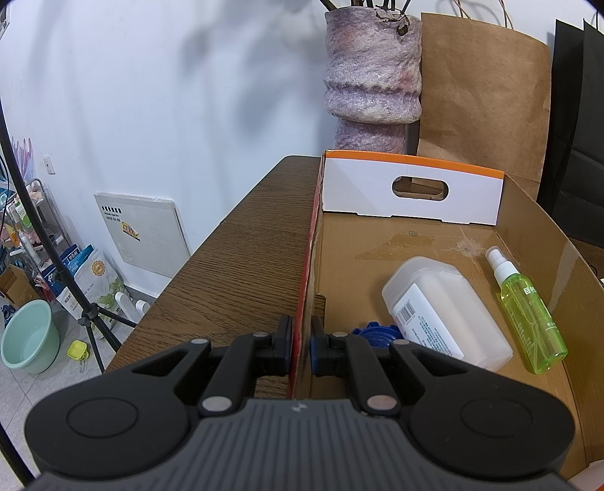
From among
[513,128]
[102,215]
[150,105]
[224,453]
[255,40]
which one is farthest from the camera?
[102,215]

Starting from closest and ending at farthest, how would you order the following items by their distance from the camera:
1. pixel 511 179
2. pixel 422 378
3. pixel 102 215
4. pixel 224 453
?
1. pixel 224 453
2. pixel 422 378
3. pixel 511 179
4. pixel 102 215

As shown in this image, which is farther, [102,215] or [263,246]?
[102,215]

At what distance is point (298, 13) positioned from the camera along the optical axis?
33.9cm

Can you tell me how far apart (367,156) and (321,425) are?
0.28 meters

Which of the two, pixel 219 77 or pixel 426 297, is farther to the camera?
pixel 219 77

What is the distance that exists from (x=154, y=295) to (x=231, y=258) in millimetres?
981

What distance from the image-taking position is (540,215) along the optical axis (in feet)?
0.67

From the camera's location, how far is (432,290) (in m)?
0.17

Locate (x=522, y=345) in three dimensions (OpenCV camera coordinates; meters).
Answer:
(0.180, 0.076, 0.168)

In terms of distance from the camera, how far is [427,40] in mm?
281

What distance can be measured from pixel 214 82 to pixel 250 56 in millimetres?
93

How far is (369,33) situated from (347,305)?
292 millimetres

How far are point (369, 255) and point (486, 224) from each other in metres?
0.17

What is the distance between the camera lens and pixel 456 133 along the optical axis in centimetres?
33.2

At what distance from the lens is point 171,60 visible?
1.457 feet

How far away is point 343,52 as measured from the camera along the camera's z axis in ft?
0.88

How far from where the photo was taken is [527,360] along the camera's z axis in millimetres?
159

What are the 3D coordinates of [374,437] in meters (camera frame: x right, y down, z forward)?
(0.015, 0.038, 0.047)

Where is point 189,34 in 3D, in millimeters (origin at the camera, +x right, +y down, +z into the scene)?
(-221, -430, 400)

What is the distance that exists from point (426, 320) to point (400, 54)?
288mm

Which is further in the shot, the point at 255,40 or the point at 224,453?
the point at 255,40

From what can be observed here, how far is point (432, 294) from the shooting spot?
6.65 inches
